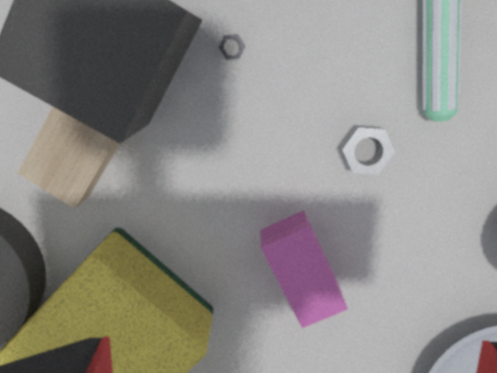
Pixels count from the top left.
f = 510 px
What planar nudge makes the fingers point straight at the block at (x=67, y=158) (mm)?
83 millimeters to the left and 10 millimeters up
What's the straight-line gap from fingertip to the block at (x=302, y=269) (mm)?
122 millimeters
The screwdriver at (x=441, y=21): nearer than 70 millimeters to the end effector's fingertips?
Nope
